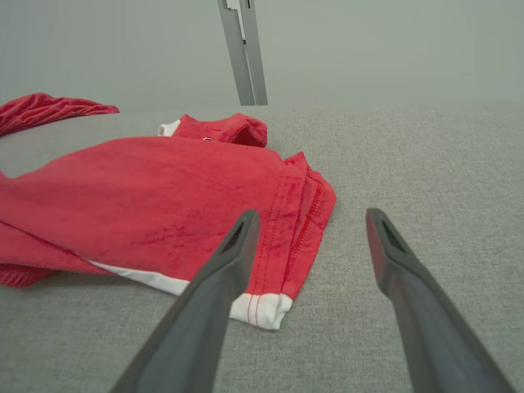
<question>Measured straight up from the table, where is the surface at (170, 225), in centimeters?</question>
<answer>approx. 3.5 cm</answer>
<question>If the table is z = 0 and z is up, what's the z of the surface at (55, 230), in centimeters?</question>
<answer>approx. 4.2 cm</answer>
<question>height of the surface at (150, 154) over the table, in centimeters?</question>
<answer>approx. 5.5 cm</answer>
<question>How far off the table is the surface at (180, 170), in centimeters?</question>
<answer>approx. 4.9 cm</answer>
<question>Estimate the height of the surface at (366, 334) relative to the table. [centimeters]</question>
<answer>approx. 0.0 cm</answer>
